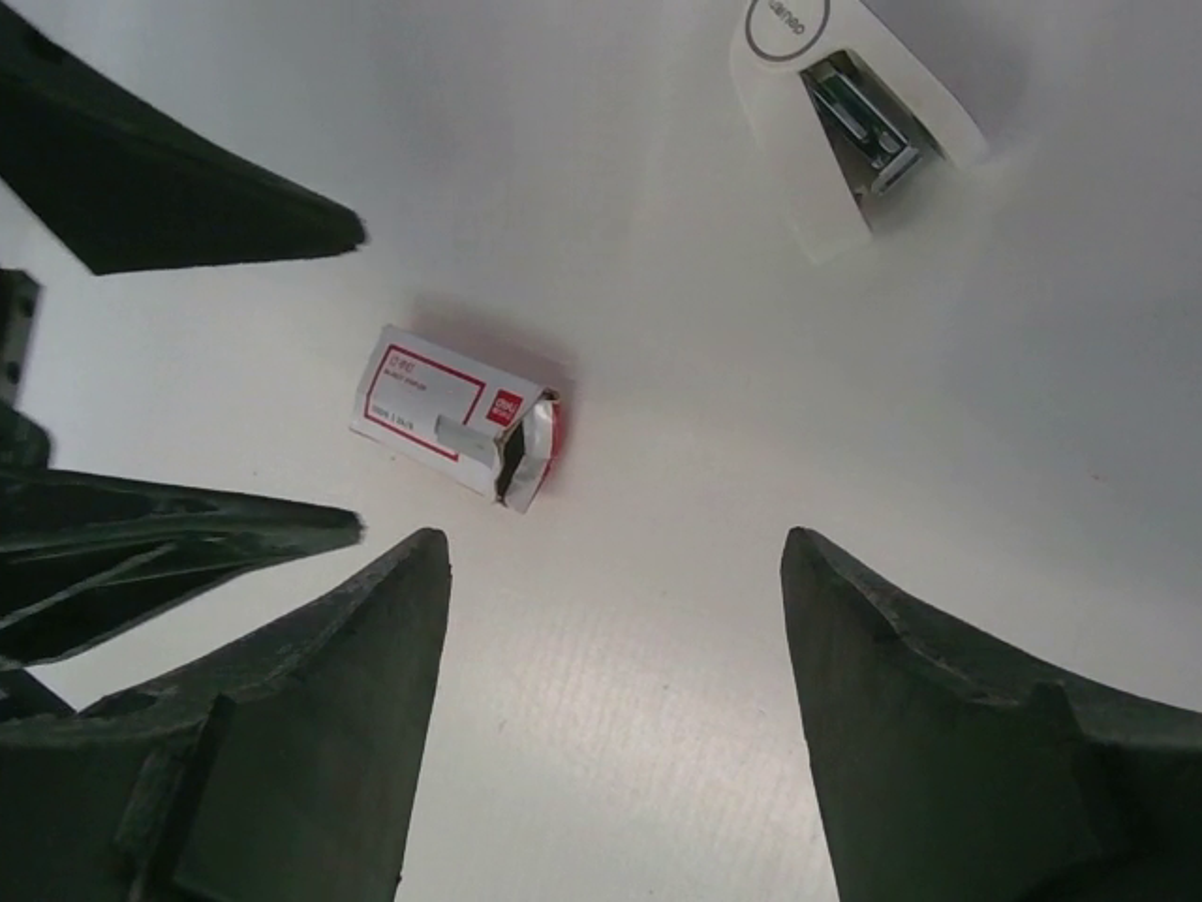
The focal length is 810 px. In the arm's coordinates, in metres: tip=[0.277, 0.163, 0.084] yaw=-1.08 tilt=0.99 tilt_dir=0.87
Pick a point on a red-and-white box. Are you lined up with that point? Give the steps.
Red-and-white box: at (449, 412)
Spot straight below the gripper: (763, 514)
Error right in the image ≈ -0.095 m
Error up in the image ≈ 0.029 m
Image right, in the arm's axes = (cos(yaw), sin(yaw)) = (cos(-1.08), sin(-1.08)) = (0.471, -0.882)
Image up, in the arm's axes = (-sin(yaw), cos(yaw)) = (0.882, 0.471)
Move = error right × image right + error up × image up = -0.095 × (0.471, -0.882) + 0.029 × (0.882, 0.471) = (-0.019, 0.097) m
New position = tip + move = (0.277, 0.163) + (-0.019, 0.097) = (0.258, 0.260) m
Length of the move = √((-0.019)² + 0.097²) = 0.099 m
Lined up (within 0.02 m)? 0.099 ≥ 0.02, so no
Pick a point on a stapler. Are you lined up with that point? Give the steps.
Stapler: at (853, 111)
Spot straight below the gripper: (763, 514)
Error right in the image ≈ 0.029 m
Error up in the image ≈ 0.097 m
Image right, in the arm's axes = (cos(yaw), sin(yaw)) = (cos(-1.08), sin(-1.08)) = (0.471, -0.882)
Image up, in the arm's axes = (-sin(yaw), cos(yaw)) = (0.882, 0.471)
Move = error right × image right + error up × image up = 0.029 × (0.471, -0.882) + 0.097 × (0.882, 0.471) = (0.099, 0.020) m
New position = tip + move = (0.277, 0.163) + (0.099, 0.020) = (0.376, 0.183) m
Length of the move = √(0.099² + 0.020²) = 0.101 m
Lined up (within 0.02 m)? 0.101 ≥ 0.02, so no
